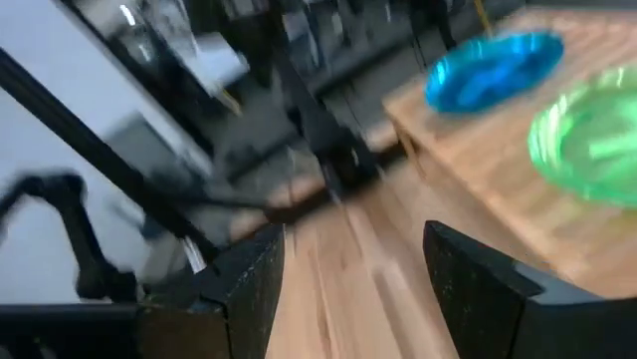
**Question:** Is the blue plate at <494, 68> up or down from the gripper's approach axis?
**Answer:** up

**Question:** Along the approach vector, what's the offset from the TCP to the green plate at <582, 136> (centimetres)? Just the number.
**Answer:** 16.4

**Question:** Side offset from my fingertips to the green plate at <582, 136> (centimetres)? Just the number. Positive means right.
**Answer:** 20.0

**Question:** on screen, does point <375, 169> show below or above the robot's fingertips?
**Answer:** above

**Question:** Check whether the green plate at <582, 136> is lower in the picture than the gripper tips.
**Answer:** no

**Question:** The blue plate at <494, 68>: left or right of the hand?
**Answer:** right

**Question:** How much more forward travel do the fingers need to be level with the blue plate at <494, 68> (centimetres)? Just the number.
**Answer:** 34.3

